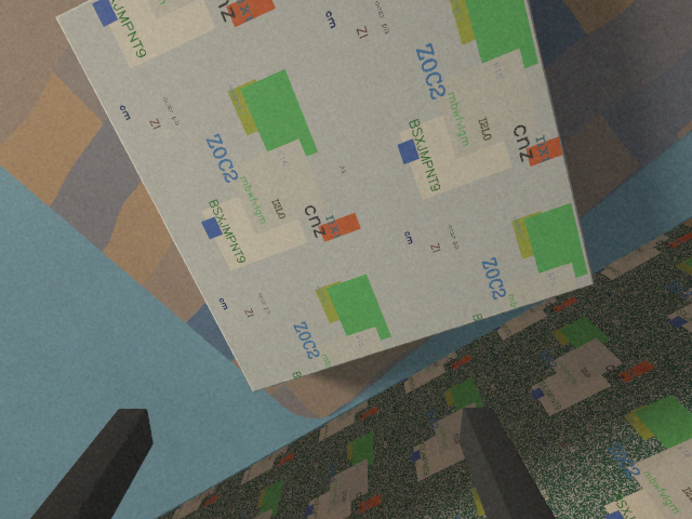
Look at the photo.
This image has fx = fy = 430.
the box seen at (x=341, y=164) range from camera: 13.7 centimetres
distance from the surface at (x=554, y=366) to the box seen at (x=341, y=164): 44.2 centimetres
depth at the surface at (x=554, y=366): 48.0 centimetres
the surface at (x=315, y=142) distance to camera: 13.5 centimetres
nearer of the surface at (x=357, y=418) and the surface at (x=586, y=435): the surface at (x=586, y=435)
